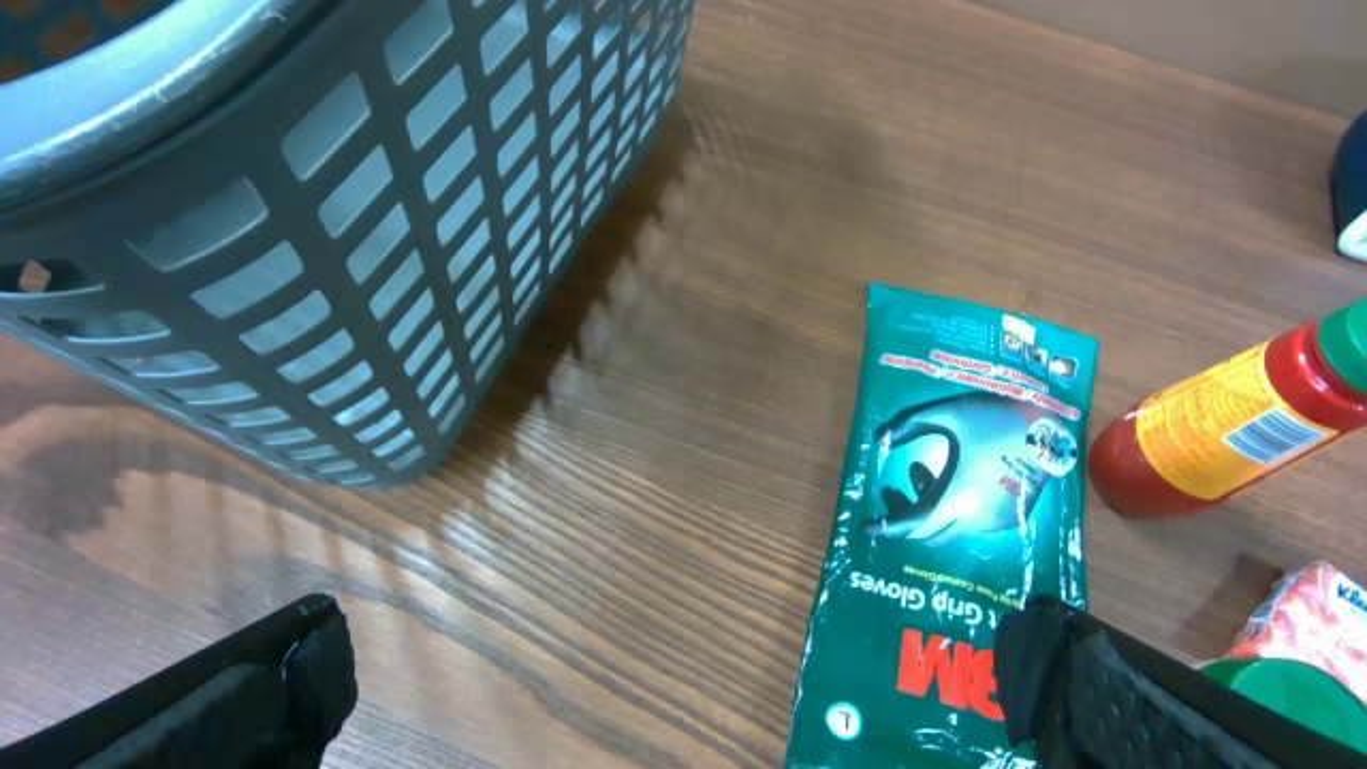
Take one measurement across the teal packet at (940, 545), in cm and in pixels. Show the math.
Physical size ≈ 12.9 cm
Endpoints: (833, 526), (1083, 572)
Apparent size = √((1083 - 833)² + (572 - 526)²) = 254 px
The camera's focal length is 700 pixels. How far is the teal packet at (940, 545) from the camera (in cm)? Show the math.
Distance = focal length · physical size / apparent size = 700 · 12.9 / 254 = 35.6 cm
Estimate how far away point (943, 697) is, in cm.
31.8
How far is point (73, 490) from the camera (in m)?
0.35
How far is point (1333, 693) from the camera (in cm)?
26.6
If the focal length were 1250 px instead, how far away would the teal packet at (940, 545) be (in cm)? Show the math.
Distance = focal length · physical size / apparent size = 1250 · 12.9 / 254 = 63.5 cm
